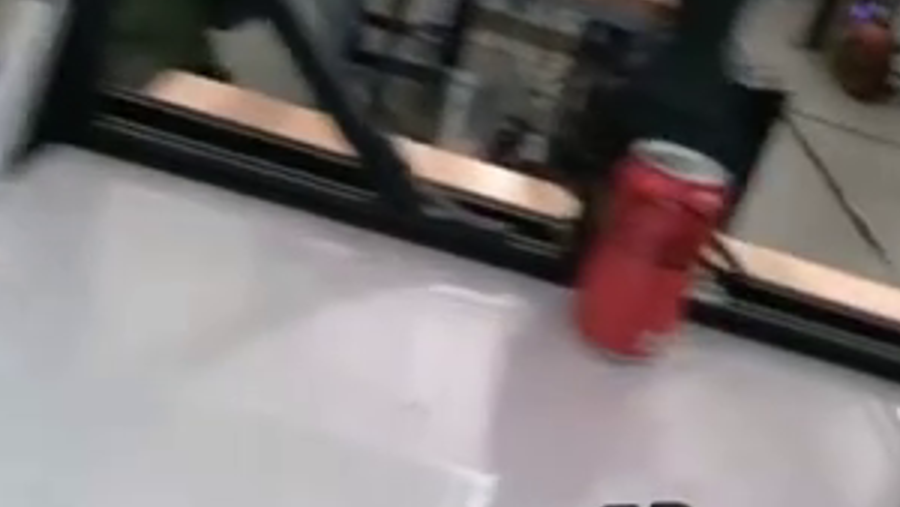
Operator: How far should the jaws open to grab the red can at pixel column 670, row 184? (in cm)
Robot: Probably around 6 cm.
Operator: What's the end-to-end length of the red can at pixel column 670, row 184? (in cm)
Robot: I'd guess 13 cm.
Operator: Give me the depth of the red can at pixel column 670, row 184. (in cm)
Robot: About 56 cm from the camera.
